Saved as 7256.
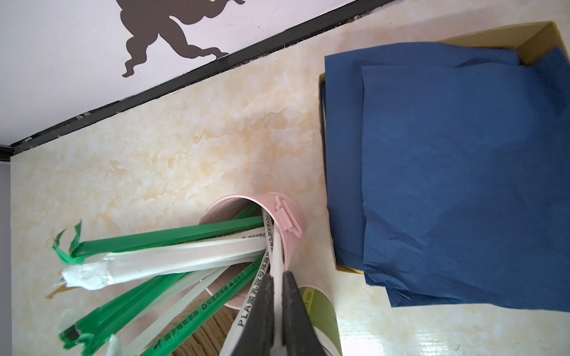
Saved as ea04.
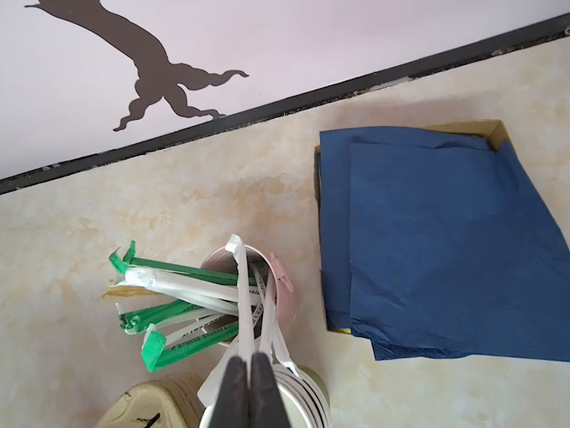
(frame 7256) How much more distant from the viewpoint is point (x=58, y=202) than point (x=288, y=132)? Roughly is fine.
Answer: 13 centimetres.
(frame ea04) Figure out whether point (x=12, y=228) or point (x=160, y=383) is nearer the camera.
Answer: Point (x=160, y=383).
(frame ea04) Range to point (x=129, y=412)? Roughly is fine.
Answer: 34 centimetres.
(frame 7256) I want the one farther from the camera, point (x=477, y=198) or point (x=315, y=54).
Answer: Point (x=315, y=54).
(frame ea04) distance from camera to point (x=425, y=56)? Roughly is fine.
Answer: 53 centimetres.
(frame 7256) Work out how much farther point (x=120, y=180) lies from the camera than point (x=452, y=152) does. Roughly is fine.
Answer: 20 centimetres.
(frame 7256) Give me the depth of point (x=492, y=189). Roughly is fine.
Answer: 18 centimetres.
